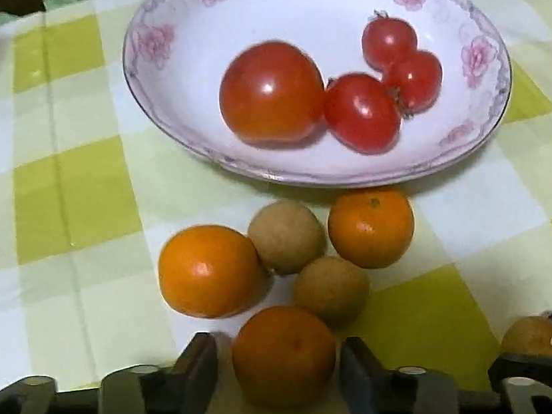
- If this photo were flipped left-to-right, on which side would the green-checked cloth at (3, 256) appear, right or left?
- right
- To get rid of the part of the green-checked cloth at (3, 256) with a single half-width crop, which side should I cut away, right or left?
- left
